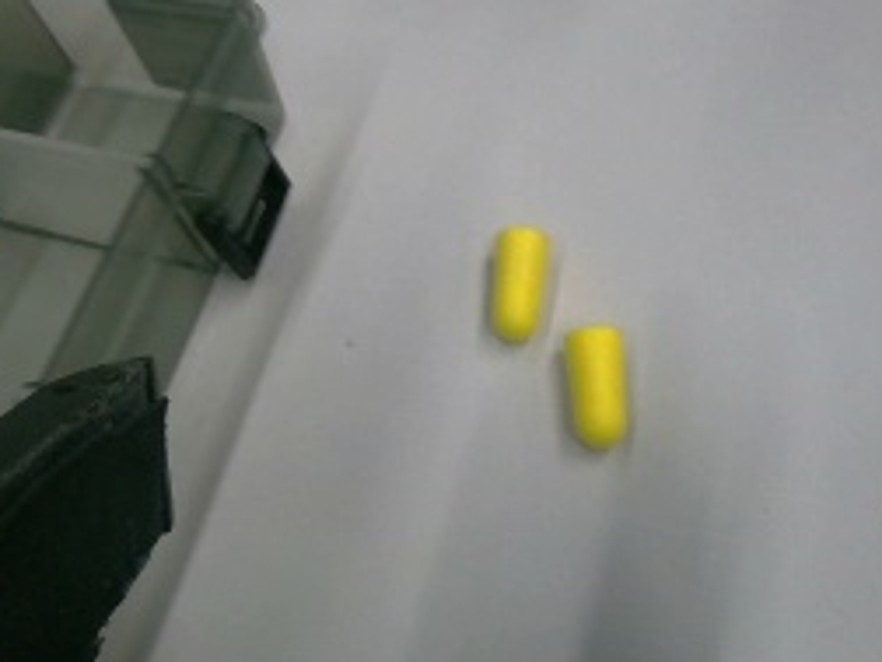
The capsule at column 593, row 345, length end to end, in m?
~0.025 m.
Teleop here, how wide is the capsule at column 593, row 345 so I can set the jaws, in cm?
~1.1 cm.
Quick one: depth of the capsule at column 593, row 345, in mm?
~158 mm.
